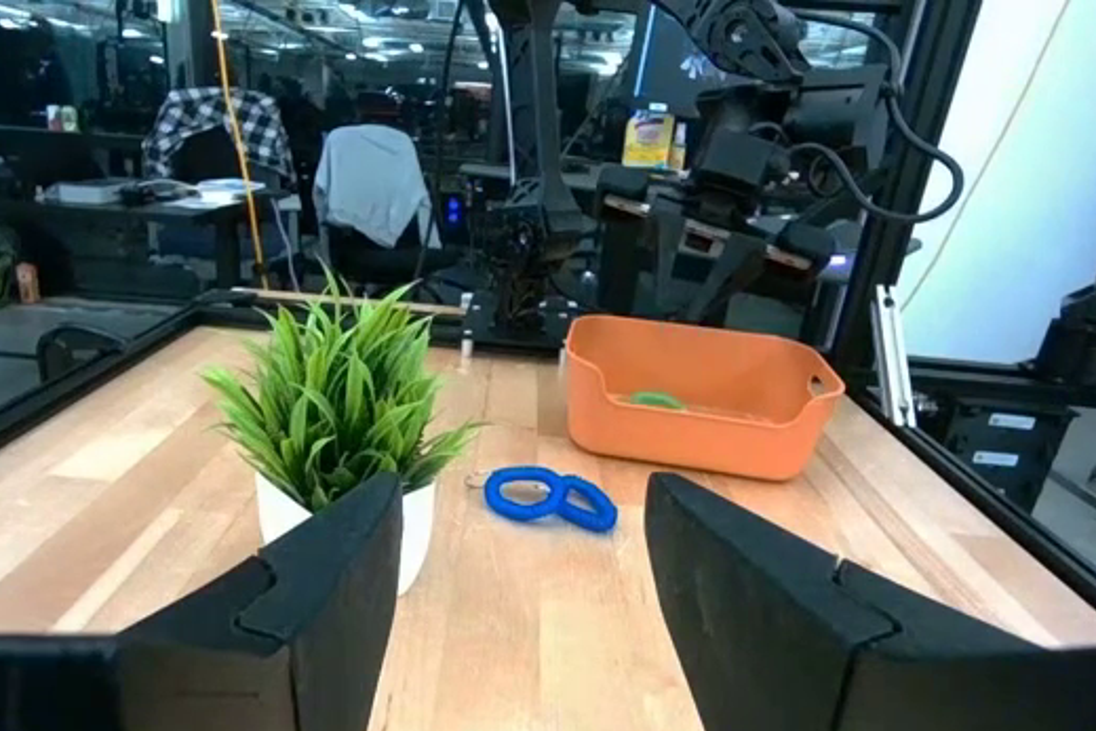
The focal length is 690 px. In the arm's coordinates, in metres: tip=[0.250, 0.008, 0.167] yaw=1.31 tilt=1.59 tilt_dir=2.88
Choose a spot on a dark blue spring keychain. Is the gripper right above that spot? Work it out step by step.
Dark blue spring keychain: at (595, 517)
Where the gripper would land: below the picture
Offset right in the picture ~ 0.087 m
Offset up in the picture ~ 0.296 m
Picture right, in the arm's axes = (cos(yaw), sin(yaw)) = (cos(1.31), sin(1.31)) = (0.258, 0.966)
Picture up, in the arm's axes = (-sin(yaw), cos(yaw)) = (-0.966, 0.258)
Move = offset right * picture right + offset up * picture up = 0.087 * (0.258, 0.966) + 0.296 * (-0.966, 0.258) = (-0.263, 0.160) m
New position = tip + move = (0.250, 0.008) + (-0.263, 0.160) = (-0.013, 0.168) m
Distance to move = sqrt((-0.263)**2 + 0.160**2) = 0.308 m
Lined up (within 0.02 m)? 0.308 >= 0.02, so no
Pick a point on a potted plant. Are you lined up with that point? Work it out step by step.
Potted plant: at (327, 411)
Where the gripper would land: below the picture
Offset right in the picture ~ -0.066 m
Offset up in the picture ~ 0.176 m
Picture right, in the arm's axes = (cos(yaw), sin(yaw)) = (cos(1.31), sin(1.31)) = (0.258, 0.966)
Picture up, in the arm's axes = (-sin(yaw), cos(yaw)) = (-0.966, 0.258)
Move = offset right * picture right + offset up * picture up = -0.066 * (0.258, 0.966) + 0.176 * (-0.966, 0.258) = (-0.187, -0.018) m
New position = tip + move = (0.250, 0.008) + (-0.187, -0.018) = (0.063, -0.010) m
Distance to move = sqrt((-0.187)**2 + (-0.018)**2) = 0.188 m
Lined up (within 0.02 m)? 0.188 >= 0.02, so no
